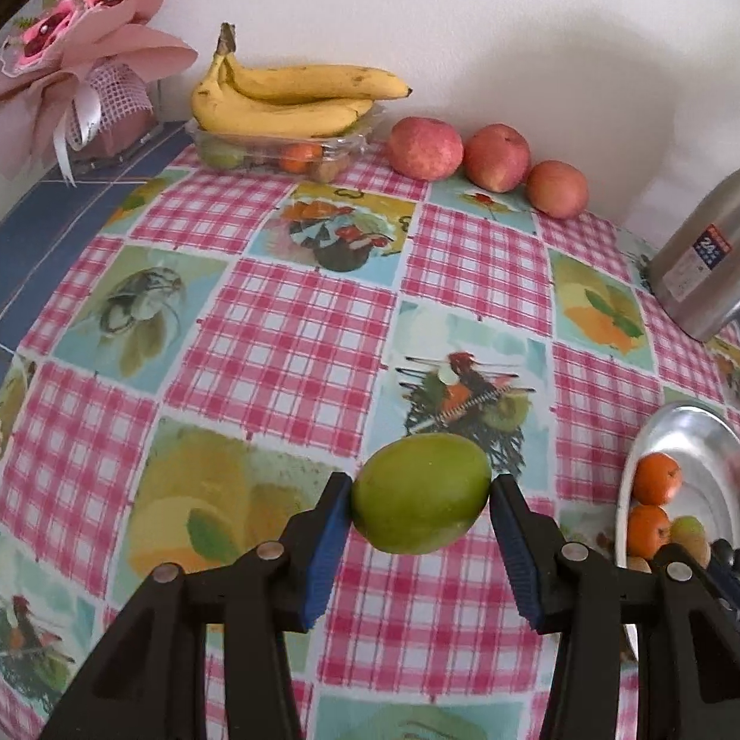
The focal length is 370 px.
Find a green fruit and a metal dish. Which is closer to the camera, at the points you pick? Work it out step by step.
Green fruit: pixel (418, 493), depth ≈ 10.5 cm
Metal dish: pixel (720, 491), depth ≈ 24.8 cm
Comparison: 10.5 < 24.8
Answer: green fruit
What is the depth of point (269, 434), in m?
0.191
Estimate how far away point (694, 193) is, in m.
0.342
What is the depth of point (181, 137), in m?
0.316
